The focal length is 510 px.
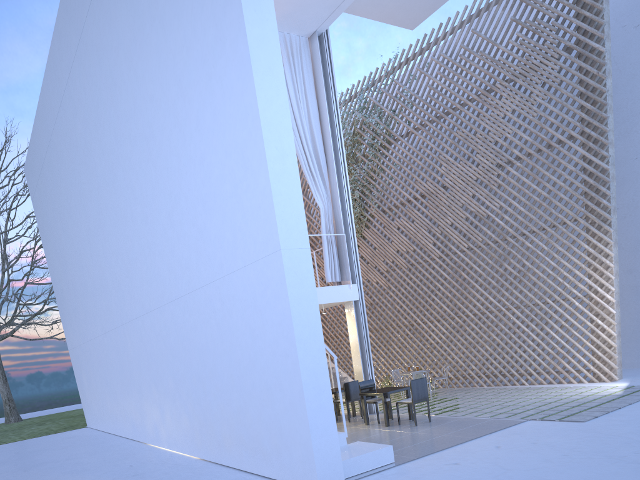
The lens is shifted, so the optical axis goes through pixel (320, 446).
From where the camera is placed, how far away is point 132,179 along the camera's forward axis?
4.41 m

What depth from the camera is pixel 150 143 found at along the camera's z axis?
389 centimetres

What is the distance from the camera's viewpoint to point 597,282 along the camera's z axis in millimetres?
5268

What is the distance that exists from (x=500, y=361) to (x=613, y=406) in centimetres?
229

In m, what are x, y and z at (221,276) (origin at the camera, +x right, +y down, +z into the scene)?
(-0.66, -1.14, 3.44)

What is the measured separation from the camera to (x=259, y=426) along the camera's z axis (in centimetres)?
352

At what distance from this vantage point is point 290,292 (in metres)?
2.83

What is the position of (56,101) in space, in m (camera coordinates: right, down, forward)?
(-2.98, -3.90, 5.82)

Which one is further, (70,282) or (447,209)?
(70,282)

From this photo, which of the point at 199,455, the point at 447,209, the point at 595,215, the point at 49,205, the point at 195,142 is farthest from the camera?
the point at 49,205

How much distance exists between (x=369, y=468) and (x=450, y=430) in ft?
3.79

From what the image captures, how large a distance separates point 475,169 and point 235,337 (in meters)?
4.15

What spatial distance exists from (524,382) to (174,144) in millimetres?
4451

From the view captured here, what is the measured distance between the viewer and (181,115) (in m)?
3.37

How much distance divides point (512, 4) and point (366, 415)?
4.47 meters

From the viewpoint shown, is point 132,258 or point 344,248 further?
point 344,248

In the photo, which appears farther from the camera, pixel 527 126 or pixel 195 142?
pixel 527 126

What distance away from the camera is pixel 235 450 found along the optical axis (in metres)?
3.96

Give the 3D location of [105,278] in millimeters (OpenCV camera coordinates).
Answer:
(-2462, -1931, 5897)

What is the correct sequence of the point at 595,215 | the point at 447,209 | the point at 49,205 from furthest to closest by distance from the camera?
the point at 49,205
the point at 447,209
the point at 595,215

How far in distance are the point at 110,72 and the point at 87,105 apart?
912 mm

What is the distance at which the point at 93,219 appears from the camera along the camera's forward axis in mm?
5720

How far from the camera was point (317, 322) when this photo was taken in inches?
116
